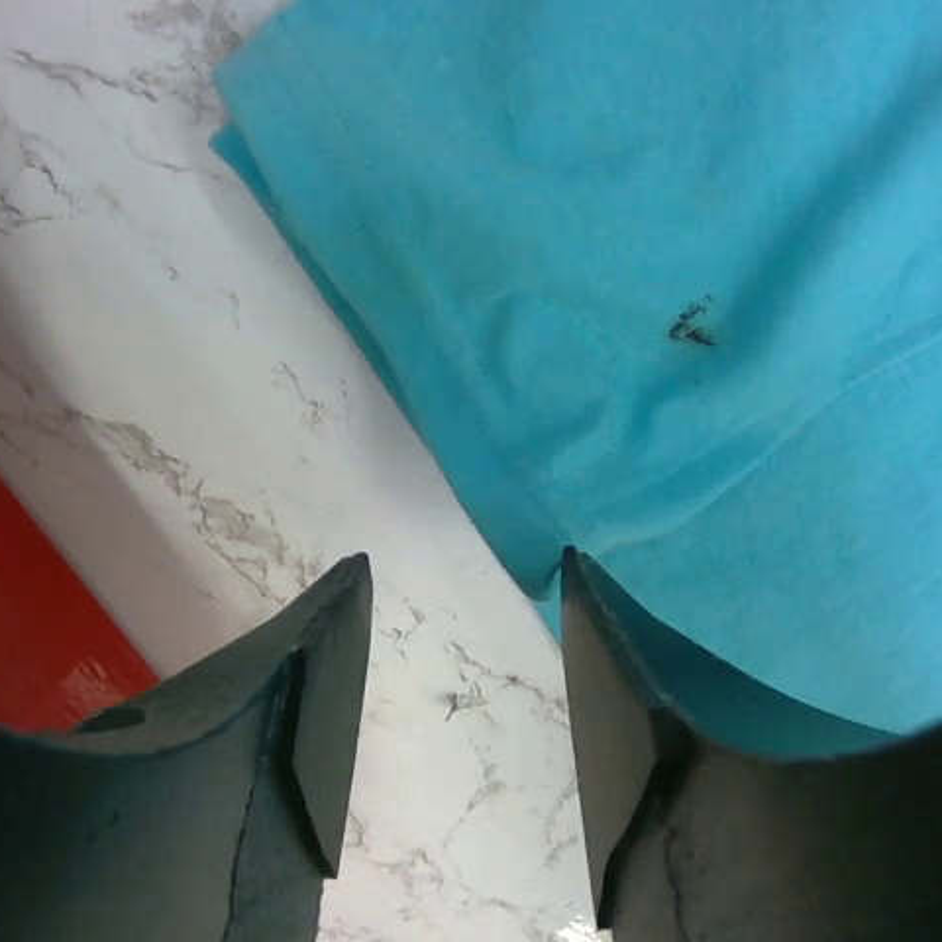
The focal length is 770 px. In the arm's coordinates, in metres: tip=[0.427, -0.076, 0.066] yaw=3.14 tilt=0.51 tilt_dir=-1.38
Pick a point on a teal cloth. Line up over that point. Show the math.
Teal cloth: at (715, 283)
Going straight down, the gripper lands at: (484, 480)
Error right in the picture ≈ 0.052 m
Error up in the picture ≈ 0.049 m
Picture right, in the arm's axes = (cos(yaw), sin(yaw)) = (cos(3.14), sin(3.14)) = (-1.000, 0.002)
Picture up, in the arm's axes = (-sin(yaw), cos(yaw)) = (-0.002, -1.000)
Move = error right · picture right + error up · picture up = 0.052 · (-1.000, 0.002) + 0.049 · (-0.002, -1.000) = (-0.052, -0.049) m
Target = tip + move = (0.427, -0.076) + (-0.052, -0.049) = (0.375, -0.125) m
Length of the move = √((-0.052)² + (-0.049)²) = 0.071 m
Lined up before the move (within 0.02 m)? 0.071 ≥ 0.02, so no
